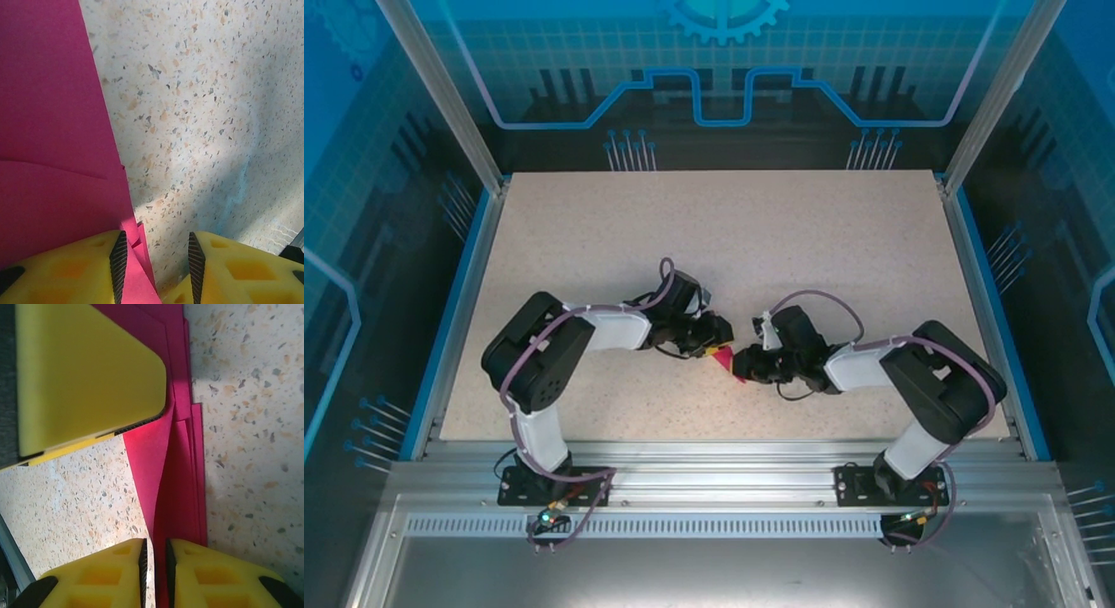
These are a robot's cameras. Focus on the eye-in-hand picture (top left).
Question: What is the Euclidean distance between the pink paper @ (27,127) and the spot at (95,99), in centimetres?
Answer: I get 2.0 centimetres.

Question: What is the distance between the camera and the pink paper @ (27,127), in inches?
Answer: 2.5 inches, roughly.

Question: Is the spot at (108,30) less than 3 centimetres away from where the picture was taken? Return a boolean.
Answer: false

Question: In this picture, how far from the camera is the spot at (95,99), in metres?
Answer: Maybe 0.073 metres.

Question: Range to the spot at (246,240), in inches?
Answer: Somewhere near 8.9 inches.

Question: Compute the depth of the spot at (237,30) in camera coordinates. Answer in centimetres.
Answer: Roughly 11.0 centimetres from the viewpoint.

